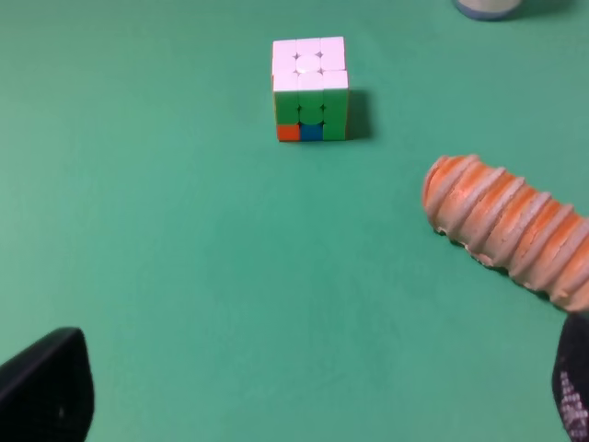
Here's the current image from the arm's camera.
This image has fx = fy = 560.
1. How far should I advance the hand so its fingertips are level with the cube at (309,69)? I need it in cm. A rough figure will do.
32 cm
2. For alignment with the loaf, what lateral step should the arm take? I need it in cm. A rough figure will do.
13 cm right
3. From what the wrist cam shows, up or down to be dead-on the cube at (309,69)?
Up
